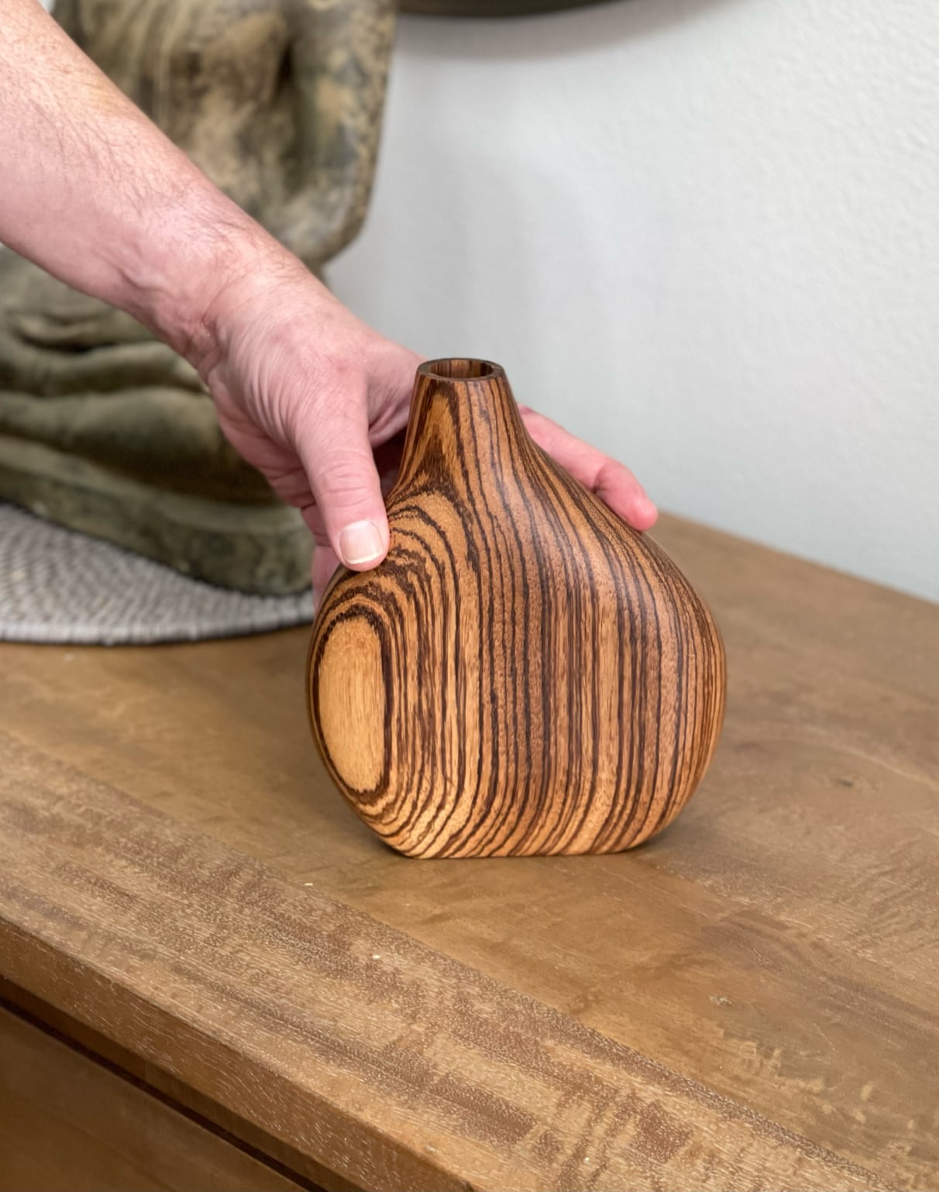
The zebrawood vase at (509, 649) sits 73 cm from the camera.
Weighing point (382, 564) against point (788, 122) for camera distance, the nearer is point (382, 564).
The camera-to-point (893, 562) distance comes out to 108 cm.
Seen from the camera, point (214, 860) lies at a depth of 76 cm.
